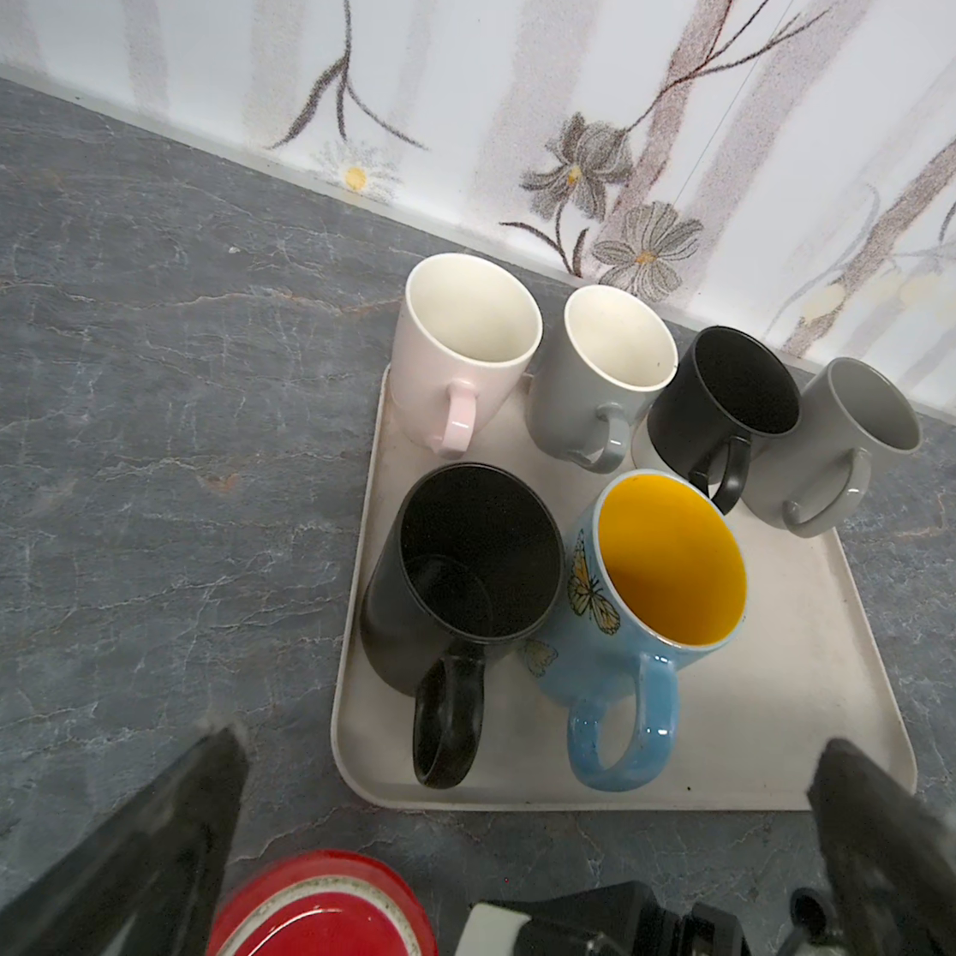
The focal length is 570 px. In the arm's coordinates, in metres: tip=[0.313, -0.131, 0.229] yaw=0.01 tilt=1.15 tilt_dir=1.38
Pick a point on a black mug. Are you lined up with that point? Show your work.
Black mug: at (424, 647)
Where the gripper would land if it went straight down: (333, 845)
Error right in the picture ≈ 0.016 m
Error up in the picture ≈ 0.062 m
Picture right, in the arm's axes = (cos(yaw), sin(yaw)) = (cos(0.01), sin(0.01)) = (1.000, 0.010)
Picture up, in the arm's axes = (-sin(yaw), cos(yaw)) = (-0.010, 1.000)
Move = error right * picture right + error up * picture up = 0.016 * (1.000, 0.010) + 0.062 * (-0.010, 1.000) = (0.015, 0.062) m
New position = tip + move = (0.313, -0.131) + (0.015, 0.062) = (0.328, -0.069) m
Distance to move = sqrt(0.015^2 + 0.062^2) = 0.064 m
Lined up (within 0.02 m)? 0.064 >= 0.02, so no
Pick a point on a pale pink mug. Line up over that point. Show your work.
Pale pink mug: at (469, 319)
Where the gripper would land if it went straight down: (333, 845)
Error right in the picture ≈ 0.027 m
Error up in the picture ≈ 0.255 m
Picture right, in the arm's axes = (cos(yaw), sin(yaw)) = (cos(0.01), sin(0.01)) = (1.000, 0.010)
Picture up, in the arm's axes = (-sin(yaw), cos(yaw)) = (-0.010, 1.000)
Move = error right * picture right + error up * picture up = 0.027 * (1.000, 0.010) + 0.255 * (-0.010, 1.000) = (0.024, 0.255) m
New position = tip + move = (0.313, -0.131) + (0.024, 0.255) = (0.337, 0.124) m
Distance to move = sqrt(0.024^2 + 0.255^2) = 0.256 m
Lined up before moving (within 0.02 m)? 0.256 >= 0.02, so no
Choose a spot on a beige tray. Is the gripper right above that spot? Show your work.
Beige tray: at (795, 686)
Where the gripper would land if it went straight down: (333, 845)
Error right in the picture ≈ 0.283 m
Error up in the picture ≈ 0.086 m
Picture right, in the arm's axes = (cos(yaw), sin(yaw)) = (cos(0.01), sin(0.01)) = (1.000, 0.010)
Picture up, in the arm's axes = (-sin(yaw), cos(yaw)) = (-0.010, 1.000)
Move = error right * picture right + error up * picture up = 0.283 * (1.000, 0.010) + 0.086 * (-0.010, 1.000) = (0.282, 0.089) m
New position = tip + move = (0.313, -0.131) + (0.282, 0.089) = (0.595, -0.042) m
Distance to move = sqrt(0.282^2 + 0.089^2) = 0.296 m
Lined up (within 0.02 m)? 0.296 >= 0.02, so no
